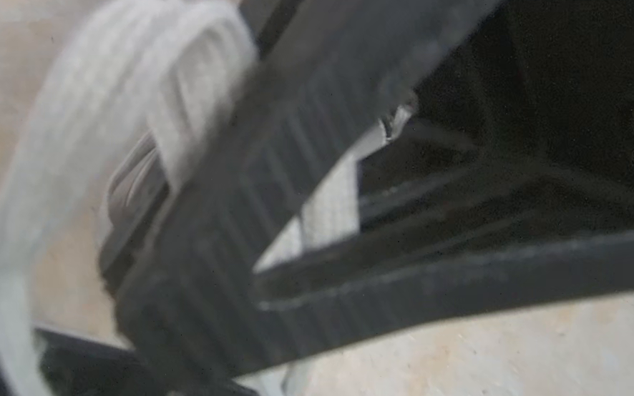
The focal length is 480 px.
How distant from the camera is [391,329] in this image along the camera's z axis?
0.06 meters

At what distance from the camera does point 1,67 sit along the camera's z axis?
16.1cm

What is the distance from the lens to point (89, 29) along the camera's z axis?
46 millimetres

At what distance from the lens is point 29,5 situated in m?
0.18

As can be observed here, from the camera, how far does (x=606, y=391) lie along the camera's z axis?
0.26 metres

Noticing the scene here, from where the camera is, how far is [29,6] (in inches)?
7.05

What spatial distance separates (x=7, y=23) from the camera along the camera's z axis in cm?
17.0
